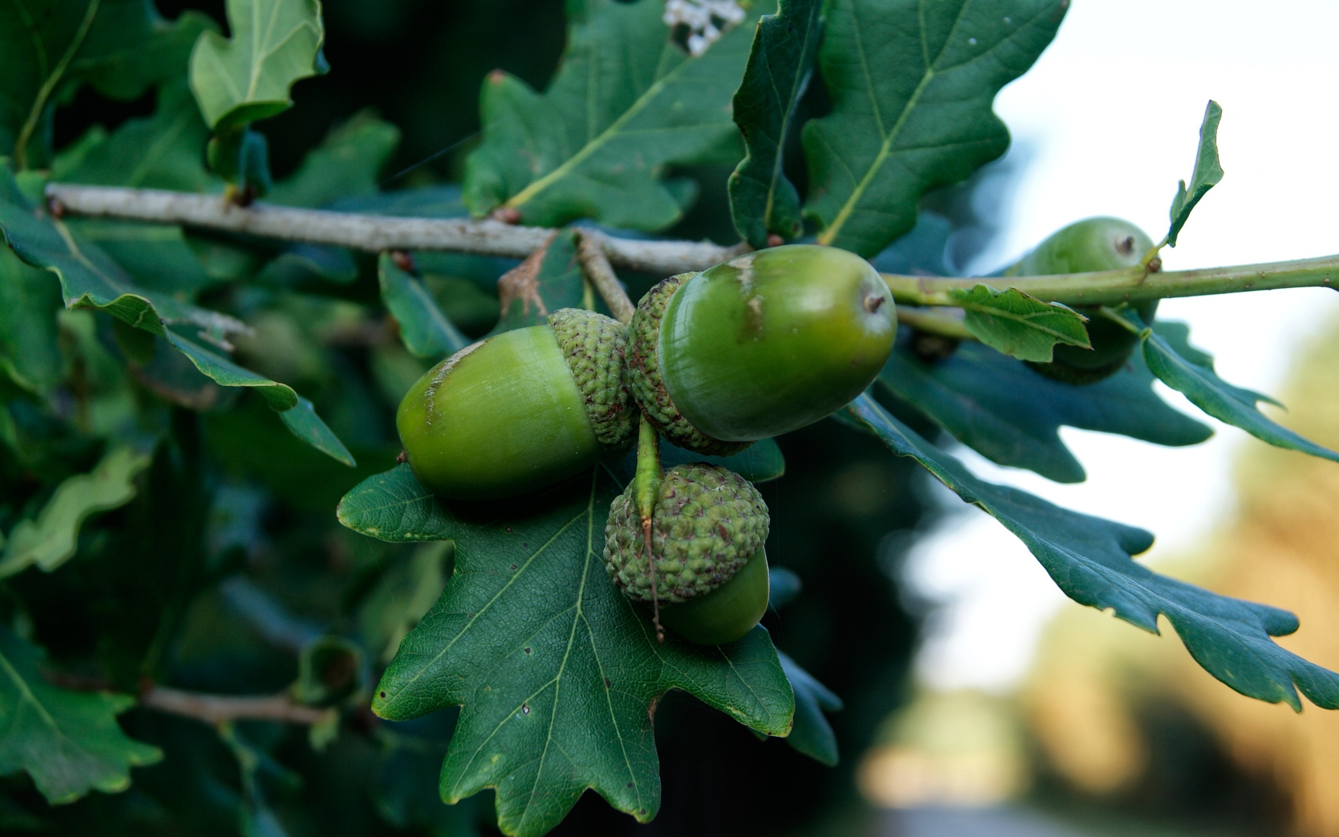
1. Let me know the length of the acorn cap at x=652, y=378.
Options: 0.7 in | 1.2 in
0.7 in
2. What's the z-distance of the acorn cap at x=652, y=378 from the camera?
Options: 2.0 in | 4.1 in
4.1 in
3. Depth to the dark green leaf at x=548, y=655, please.
Options: 7.7 in | 4.3 in
4.3 in
